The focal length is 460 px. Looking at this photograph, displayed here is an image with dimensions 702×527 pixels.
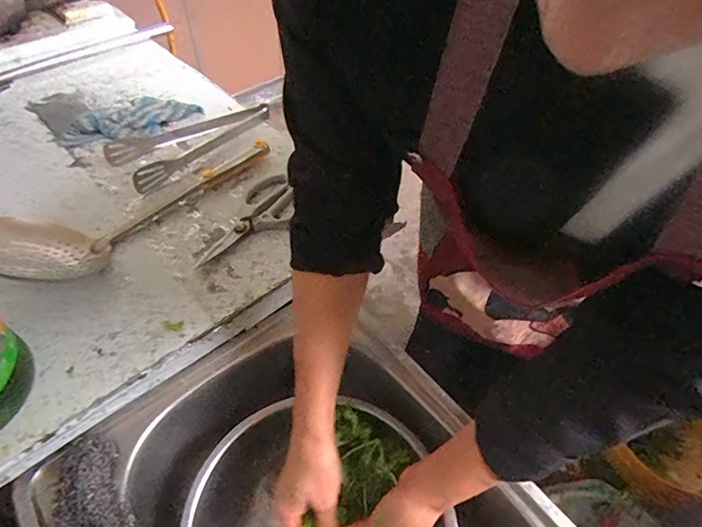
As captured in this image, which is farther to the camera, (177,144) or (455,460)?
(177,144)

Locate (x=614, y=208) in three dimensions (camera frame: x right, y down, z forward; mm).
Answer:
(161, -33, 284)

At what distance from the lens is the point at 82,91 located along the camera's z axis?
832 millimetres

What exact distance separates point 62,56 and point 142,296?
0.655 meters

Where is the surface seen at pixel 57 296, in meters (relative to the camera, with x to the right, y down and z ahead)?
(-0.346, 0.038, 0.526)

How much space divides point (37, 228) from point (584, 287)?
2.042ft

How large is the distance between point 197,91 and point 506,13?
29.78 inches

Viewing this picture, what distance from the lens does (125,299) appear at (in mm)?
538

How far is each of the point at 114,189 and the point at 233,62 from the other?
4.353 feet

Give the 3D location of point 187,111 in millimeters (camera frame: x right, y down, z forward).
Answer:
(-285, -264, 787)

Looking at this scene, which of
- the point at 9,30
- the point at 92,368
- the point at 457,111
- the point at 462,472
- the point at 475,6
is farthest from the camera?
the point at 9,30

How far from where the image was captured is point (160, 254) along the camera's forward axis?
591 mm

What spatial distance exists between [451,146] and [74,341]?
0.455 metres

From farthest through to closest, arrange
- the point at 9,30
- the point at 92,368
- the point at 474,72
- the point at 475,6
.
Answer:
the point at 9,30, the point at 92,368, the point at 474,72, the point at 475,6

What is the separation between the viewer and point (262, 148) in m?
0.716

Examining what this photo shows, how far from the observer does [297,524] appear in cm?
47.0

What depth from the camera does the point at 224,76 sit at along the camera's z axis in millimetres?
1792

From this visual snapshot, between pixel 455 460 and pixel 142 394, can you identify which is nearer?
pixel 455 460

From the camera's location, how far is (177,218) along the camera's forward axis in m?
0.629

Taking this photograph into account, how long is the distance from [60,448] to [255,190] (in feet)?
1.307

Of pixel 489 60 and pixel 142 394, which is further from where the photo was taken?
pixel 142 394

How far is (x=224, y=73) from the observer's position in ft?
5.855

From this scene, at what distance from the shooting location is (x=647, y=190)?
0.850 ft
